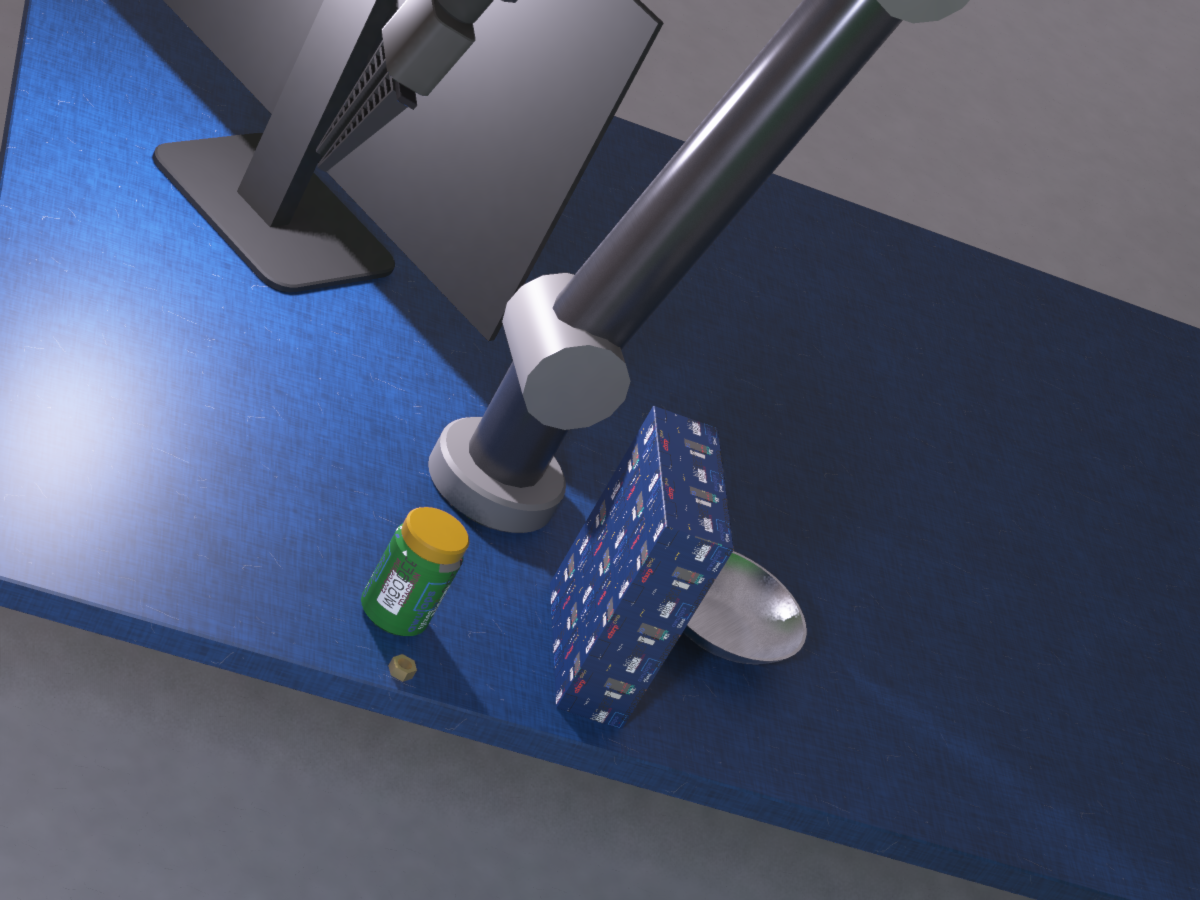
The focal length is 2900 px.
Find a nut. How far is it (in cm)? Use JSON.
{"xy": [402, 667], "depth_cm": 238.1}
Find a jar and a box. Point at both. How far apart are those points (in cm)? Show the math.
Jar: pixel (415, 572), depth ≈ 236.4 cm
Box: pixel (639, 567), depth ≈ 234.4 cm
Offset in the image plane ≈ 18.3 cm
Depth offset = 236.4 - 234.4 = 2.0 cm
Distance = √(offset in the image plane² + depth offset²) = √(18.3² + 2.0²) = 18.4 cm
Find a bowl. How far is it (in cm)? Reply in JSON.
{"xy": [748, 616], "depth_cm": 264.6}
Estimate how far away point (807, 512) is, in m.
2.83
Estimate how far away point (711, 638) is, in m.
2.60
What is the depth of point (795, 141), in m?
2.40
